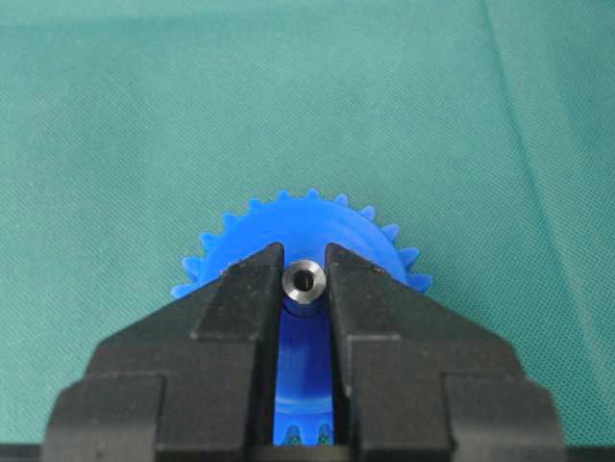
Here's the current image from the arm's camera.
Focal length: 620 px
If you measured from the camera, would the shaft near 305,283 or the medium gear near 317,241 be closer?
The shaft, I think.
If you measured from the camera, would the point at 135,84 or the point at 404,323 be closer?
The point at 404,323, I think.
If you measured from the camera, would the point at 382,30 or the point at 494,300 be closer?
The point at 494,300, I think.
If you measured from the camera, would the point at 440,425 or the point at 28,431 be closer?
The point at 440,425, I think.
